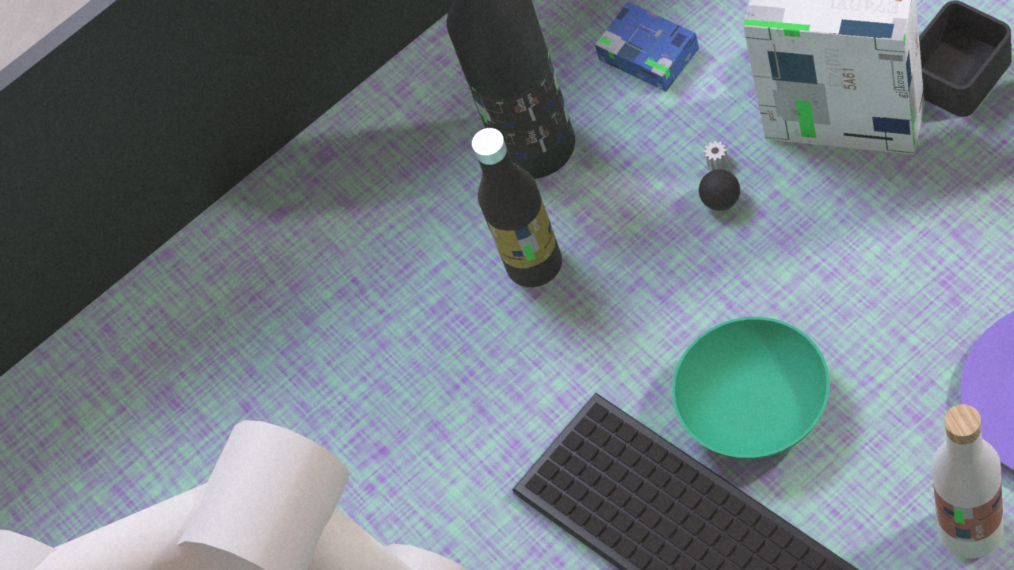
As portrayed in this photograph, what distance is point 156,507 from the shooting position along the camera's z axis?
1.880 metres

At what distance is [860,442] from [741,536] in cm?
15.2

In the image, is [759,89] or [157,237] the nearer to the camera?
[759,89]

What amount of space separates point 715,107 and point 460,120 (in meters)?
0.277

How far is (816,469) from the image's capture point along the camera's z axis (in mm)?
2222

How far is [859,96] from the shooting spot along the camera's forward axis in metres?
2.302

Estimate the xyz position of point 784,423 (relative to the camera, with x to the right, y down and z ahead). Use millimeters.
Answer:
(270, 135, 2247)

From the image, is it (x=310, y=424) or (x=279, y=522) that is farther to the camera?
(x=310, y=424)

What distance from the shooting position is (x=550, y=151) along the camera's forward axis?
2419 millimetres

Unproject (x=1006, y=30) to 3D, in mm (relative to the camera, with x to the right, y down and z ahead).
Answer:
(511, -260, 2367)

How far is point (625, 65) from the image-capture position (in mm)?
2480

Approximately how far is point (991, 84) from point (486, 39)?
0.538 m

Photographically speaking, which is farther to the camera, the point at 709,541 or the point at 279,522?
the point at 709,541

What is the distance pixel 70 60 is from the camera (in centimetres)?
223.5

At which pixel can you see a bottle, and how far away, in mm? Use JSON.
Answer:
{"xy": [967, 487], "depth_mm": 2021}

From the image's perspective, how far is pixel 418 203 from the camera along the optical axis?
246.6 centimetres

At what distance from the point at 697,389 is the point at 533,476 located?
18.2 centimetres

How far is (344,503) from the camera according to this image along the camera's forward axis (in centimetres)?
230.7

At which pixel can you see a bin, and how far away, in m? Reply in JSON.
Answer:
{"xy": [962, 57], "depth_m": 2.415}
